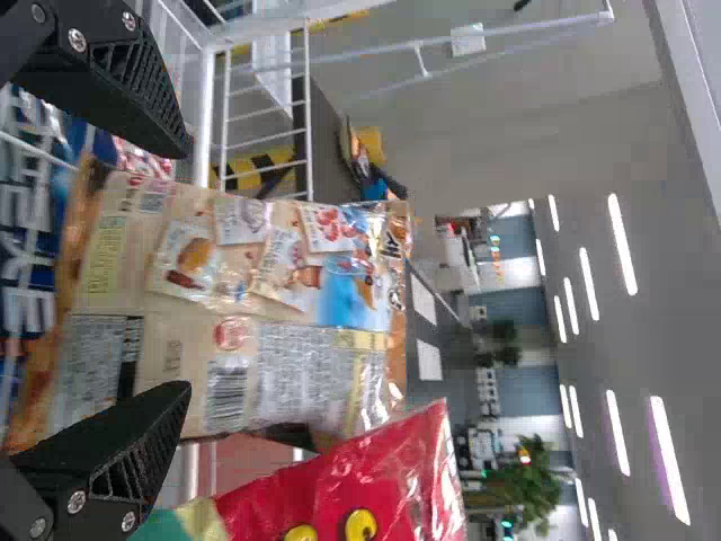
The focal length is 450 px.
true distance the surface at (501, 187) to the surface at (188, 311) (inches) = 77.3
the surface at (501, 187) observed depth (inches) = 79.2
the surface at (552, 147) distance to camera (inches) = 67.8
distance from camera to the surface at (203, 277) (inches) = 8.8
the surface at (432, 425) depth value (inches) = 9.2
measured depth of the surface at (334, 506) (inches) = 7.8
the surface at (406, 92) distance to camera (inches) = 64.3
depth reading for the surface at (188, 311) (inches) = 8.6
